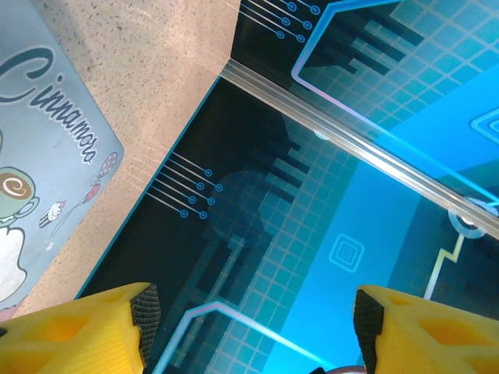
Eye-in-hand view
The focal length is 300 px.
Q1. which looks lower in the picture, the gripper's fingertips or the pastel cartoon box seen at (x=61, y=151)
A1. the gripper's fingertips

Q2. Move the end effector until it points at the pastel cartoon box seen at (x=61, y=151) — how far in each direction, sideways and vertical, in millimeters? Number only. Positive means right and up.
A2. [-82, 28]

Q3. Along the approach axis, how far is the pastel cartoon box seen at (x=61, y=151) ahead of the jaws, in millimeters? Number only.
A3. 51

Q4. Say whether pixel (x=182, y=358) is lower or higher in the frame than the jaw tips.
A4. lower

